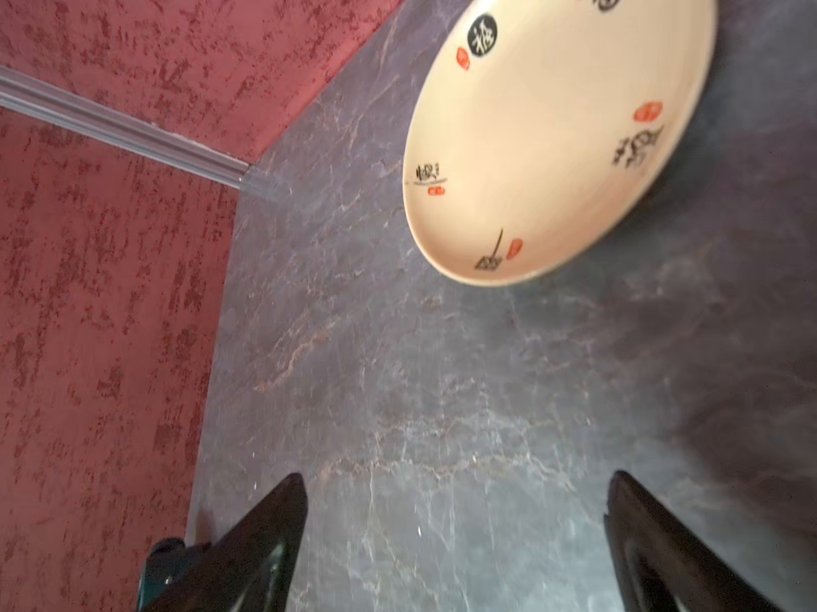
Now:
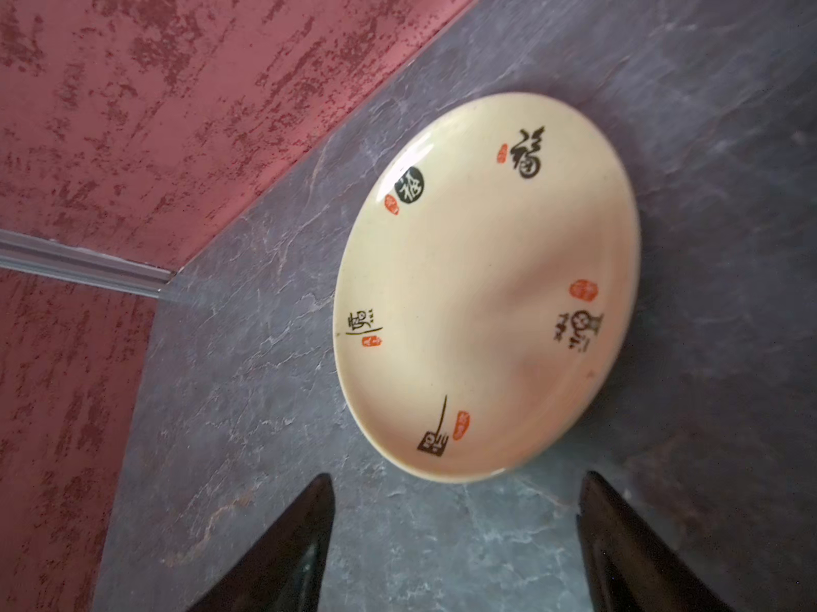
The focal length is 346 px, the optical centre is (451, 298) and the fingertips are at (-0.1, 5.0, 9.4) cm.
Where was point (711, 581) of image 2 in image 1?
[722, 349]
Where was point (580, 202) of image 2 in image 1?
[658, 26]
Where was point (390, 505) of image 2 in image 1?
[445, 325]
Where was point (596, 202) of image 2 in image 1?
[676, 17]
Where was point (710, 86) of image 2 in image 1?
out of view
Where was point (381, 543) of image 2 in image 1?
[436, 354]
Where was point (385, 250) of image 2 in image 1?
[454, 105]
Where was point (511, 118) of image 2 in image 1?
out of view
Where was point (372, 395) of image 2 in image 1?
[436, 233]
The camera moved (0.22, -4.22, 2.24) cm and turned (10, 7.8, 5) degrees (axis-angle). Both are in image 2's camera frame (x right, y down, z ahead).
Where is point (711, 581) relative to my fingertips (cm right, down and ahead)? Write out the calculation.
Same point in image 1: (722, 349)
Lens distortion: small
Without the rotation = (722, 349) rotated by (-10, -7.8, -5) degrees = (666, 384)
Disparity in y = 384 − 581 = -197 px
Pixels from centre = 384 − 298 = 86 px
Depth = (focal length × move down − pixels from centre × move ahead) / disparity = (346 × (-4.22) − 86 × 2.24) / (-197) = (-1460.12 − 192.64) / (-197) = -1652.76 / (-197) = 8.4 cm
Right of the camera ≈ 6.4 cm
Down from the camera ≈ 6.5 cm
Offset = (right, down, depth) − fingertips = (6.4, 6.5, 8.4) − (-0.1, 5.0, 9.4) = (6.5, 1.5, -1.0) cm
Between the fingers? no
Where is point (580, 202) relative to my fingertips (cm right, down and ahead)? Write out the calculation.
Same point in image 1: (658, 26)
Lens distortion: small, but non-square pixels can throw off triangulation
Depth ≈ 12.5 cm
Right of the camera ≈ 4.7 cm
Down from the camera ≈ -3.3 cm
Offset = (right, down, depth) − fingertips = (4.7, -3.3, 12.5) − (-0.1, 5.0, 9.4) = (4.8, -8.3, 3.1) cm
Between the fingers? no
